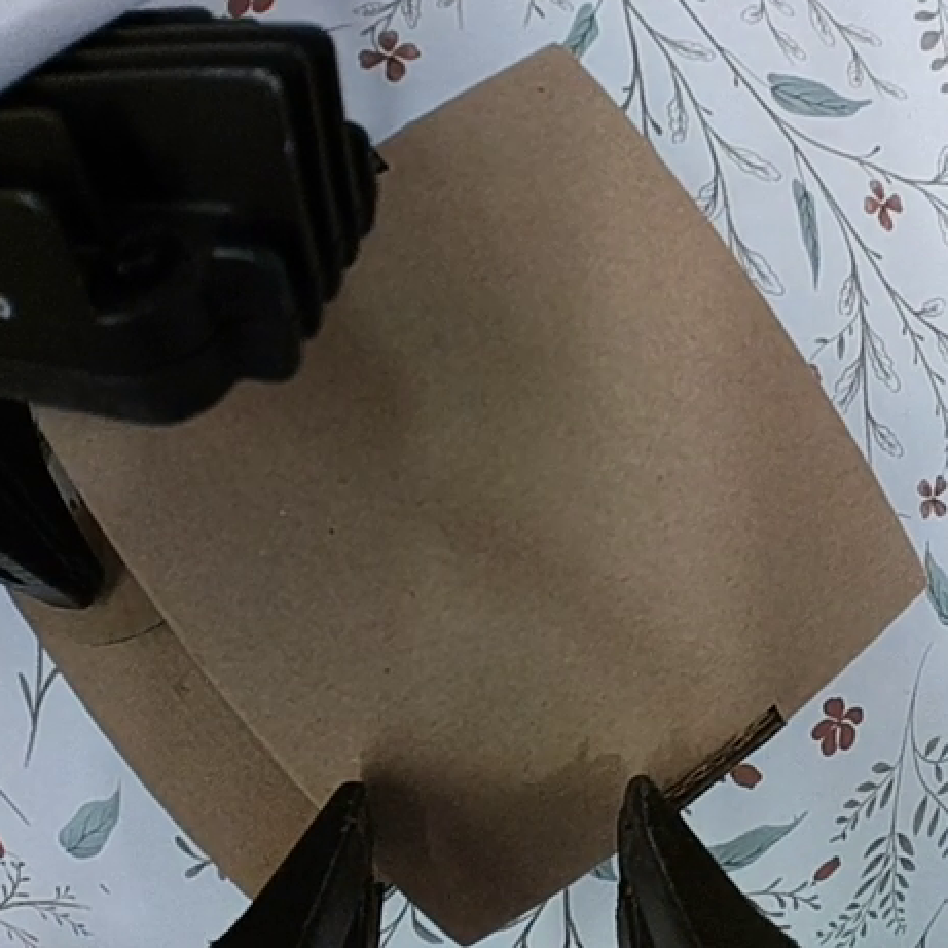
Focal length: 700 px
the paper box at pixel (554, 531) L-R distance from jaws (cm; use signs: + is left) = -0.8
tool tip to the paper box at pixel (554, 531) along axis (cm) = 2.0
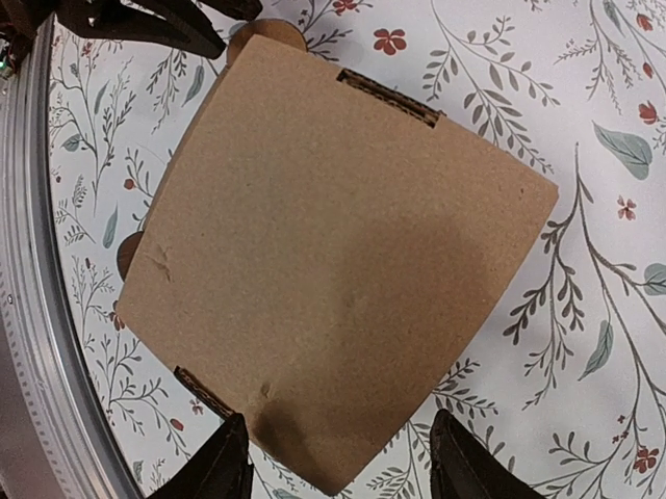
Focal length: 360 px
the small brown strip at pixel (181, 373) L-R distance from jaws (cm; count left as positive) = 5.2
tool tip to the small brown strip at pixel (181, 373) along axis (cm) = 1.6
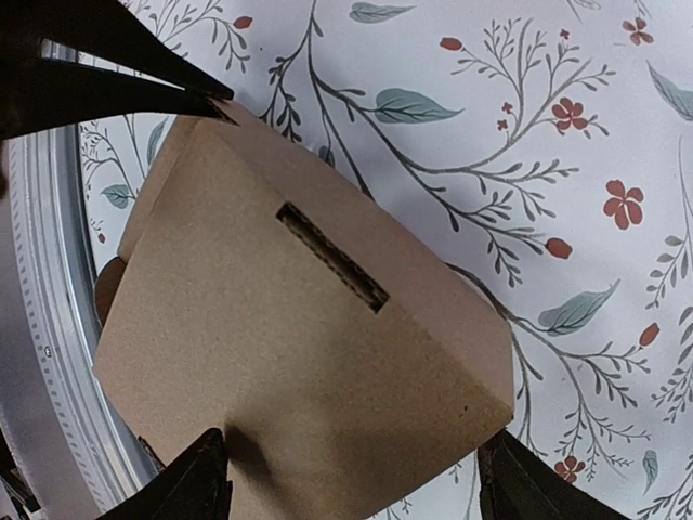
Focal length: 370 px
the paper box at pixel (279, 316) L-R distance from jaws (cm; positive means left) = 1.7
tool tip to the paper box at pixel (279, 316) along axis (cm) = 0.6
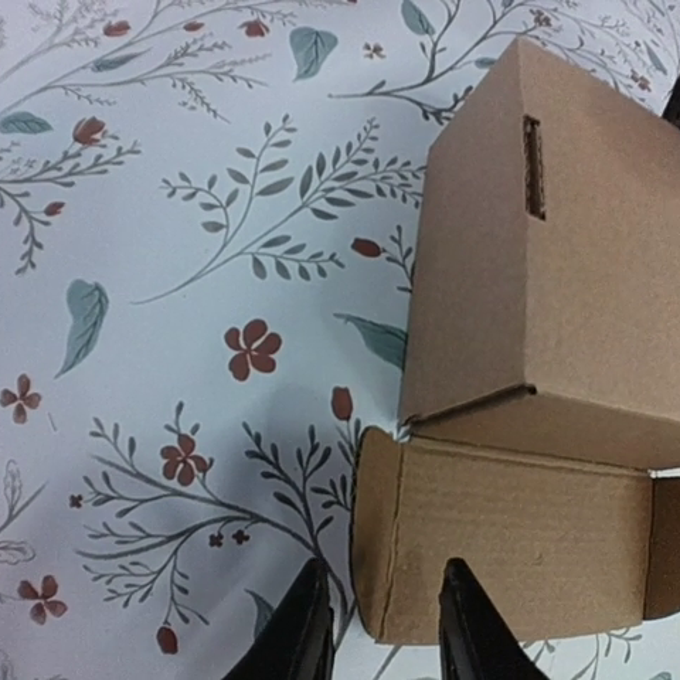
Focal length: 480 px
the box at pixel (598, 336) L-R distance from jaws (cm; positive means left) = -4.1
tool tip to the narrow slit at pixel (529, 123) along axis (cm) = 5.2
